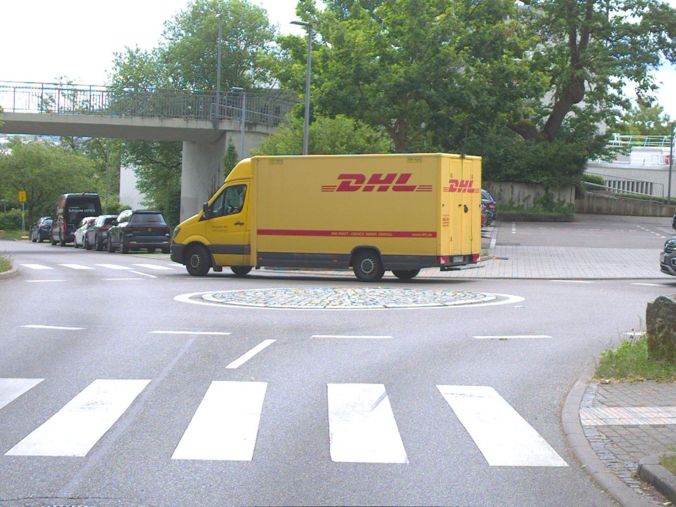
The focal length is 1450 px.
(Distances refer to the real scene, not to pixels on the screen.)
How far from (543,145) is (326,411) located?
53.1 meters

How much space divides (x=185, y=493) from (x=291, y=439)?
6.59 ft

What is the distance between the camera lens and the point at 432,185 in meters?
29.7

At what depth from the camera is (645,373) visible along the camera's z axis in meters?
13.5

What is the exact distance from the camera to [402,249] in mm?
29987

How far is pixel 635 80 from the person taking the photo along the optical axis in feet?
228

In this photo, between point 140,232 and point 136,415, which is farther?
point 140,232

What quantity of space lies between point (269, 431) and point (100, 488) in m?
2.46

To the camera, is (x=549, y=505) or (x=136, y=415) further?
(x=136, y=415)

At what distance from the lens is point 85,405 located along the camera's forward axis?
1139 cm

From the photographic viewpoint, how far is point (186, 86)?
224 ft

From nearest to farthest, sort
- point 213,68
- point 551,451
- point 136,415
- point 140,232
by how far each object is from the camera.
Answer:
1. point 551,451
2. point 136,415
3. point 140,232
4. point 213,68

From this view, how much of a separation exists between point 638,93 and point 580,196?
4.94 metres

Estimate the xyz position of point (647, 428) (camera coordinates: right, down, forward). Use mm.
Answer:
(2255, 1266, 10533)

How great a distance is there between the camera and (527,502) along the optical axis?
798cm

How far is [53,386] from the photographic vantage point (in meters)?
12.6

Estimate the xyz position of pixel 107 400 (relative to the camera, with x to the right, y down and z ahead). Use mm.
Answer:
(-1854, 1173, 11640)

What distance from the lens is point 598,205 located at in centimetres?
6738

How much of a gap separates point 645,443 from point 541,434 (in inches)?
30.5

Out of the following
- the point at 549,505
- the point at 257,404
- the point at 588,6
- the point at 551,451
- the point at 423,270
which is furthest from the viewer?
the point at 588,6

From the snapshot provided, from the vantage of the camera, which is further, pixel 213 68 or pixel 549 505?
pixel 213 68

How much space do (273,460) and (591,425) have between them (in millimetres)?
2769

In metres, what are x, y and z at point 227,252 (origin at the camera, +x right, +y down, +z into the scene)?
(-2.48, -0.03, 32.33)
